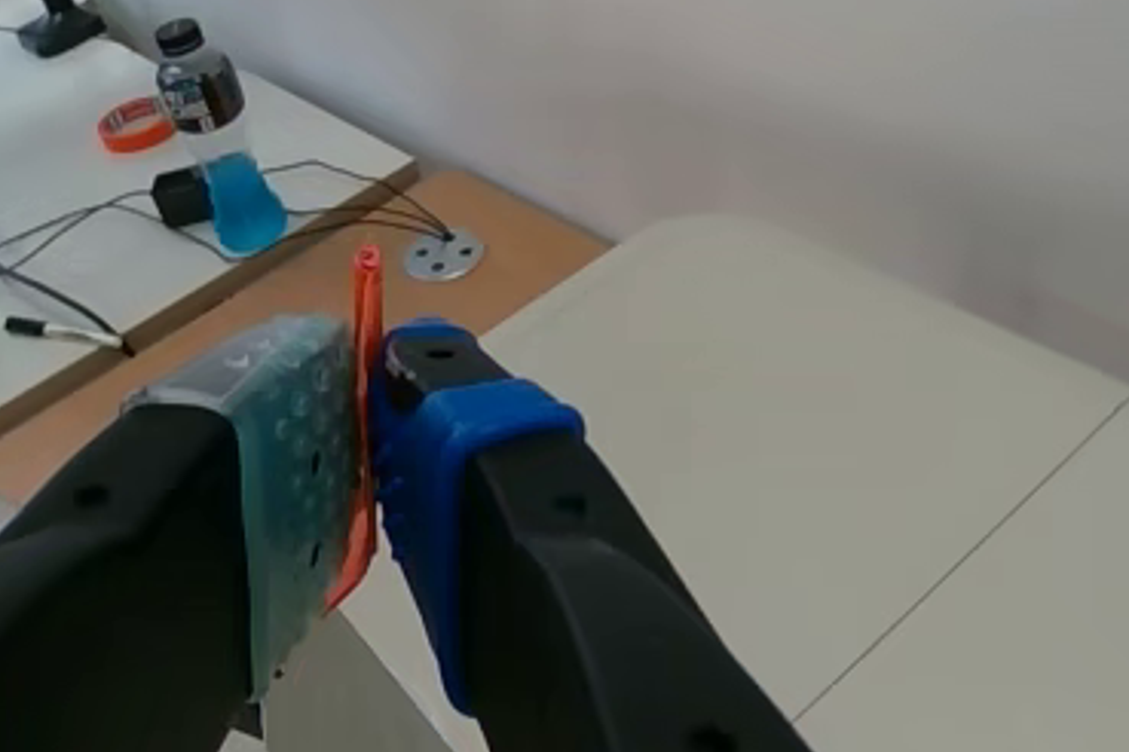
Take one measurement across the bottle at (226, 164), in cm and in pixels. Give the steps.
Physical span ≈ 22.6 cm
Opposite edges: (177, 23), (256, 248)
Apparent span = √((256 − 177)² + (248 − 23)²) = 238 px
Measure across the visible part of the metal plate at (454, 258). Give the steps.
Physical span ≈ 7.6 cm
Opposite edges: (405, 271), (484, 245)
Apparent span = √((484 − 405)² + (271 − 245)²) = 83 px
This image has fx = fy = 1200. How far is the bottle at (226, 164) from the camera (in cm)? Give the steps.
Distance from the camera = focal length × physical span / apparent span = 1200 × 22.6 / 238 = 113.9 cm
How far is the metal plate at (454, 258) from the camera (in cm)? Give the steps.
Distance from the camera = focal length × physical span / apparent span = 1200 × 7.6 / 83 = 109.9 cm
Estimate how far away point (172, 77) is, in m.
1.042
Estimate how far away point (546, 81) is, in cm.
101.8
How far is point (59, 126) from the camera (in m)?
1.429
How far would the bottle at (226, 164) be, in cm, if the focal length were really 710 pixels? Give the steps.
Distance from the camera = focal length × physical span / apparent span = 710 × 22.6 / 238 = 67.4 cm
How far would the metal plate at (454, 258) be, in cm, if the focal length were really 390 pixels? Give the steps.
Distance from the camera = focal length × physical span / apparent span = 390 × 7.6 / 83 = 35.7 cm
